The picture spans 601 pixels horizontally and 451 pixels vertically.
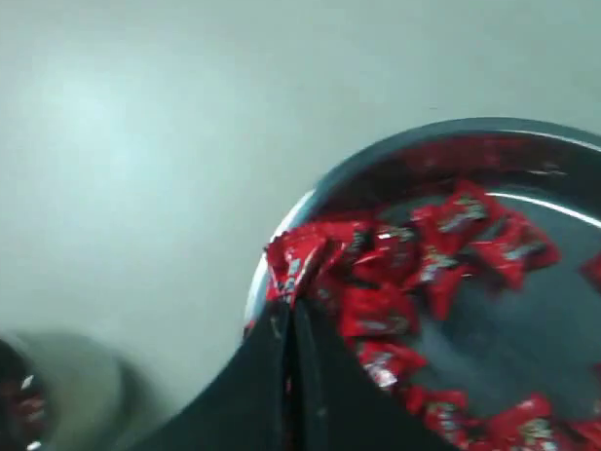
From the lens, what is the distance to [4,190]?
274 millimetres

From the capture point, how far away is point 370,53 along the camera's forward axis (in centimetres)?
28.2

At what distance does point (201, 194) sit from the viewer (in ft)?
0.87

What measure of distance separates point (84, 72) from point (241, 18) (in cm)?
10.2

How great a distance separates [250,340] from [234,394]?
1.9 centimetres

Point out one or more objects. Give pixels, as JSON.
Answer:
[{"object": "red candy", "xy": [299, 254]}]

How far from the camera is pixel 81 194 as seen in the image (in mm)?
270

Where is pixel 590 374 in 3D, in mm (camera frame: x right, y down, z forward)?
(134, 69, 228)

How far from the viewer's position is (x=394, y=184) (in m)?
0.24

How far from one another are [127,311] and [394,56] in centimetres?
20.6

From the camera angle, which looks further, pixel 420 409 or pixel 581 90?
pixel 581 90

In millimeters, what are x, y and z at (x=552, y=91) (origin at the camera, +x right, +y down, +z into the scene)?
(140, -75, 268)

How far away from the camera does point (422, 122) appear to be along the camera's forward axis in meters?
0.27

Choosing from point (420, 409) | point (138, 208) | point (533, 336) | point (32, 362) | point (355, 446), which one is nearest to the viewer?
point (355, 446)

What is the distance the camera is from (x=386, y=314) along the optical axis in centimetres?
22.3

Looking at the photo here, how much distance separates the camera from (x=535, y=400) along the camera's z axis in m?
0.22

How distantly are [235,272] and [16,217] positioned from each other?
12.9cm
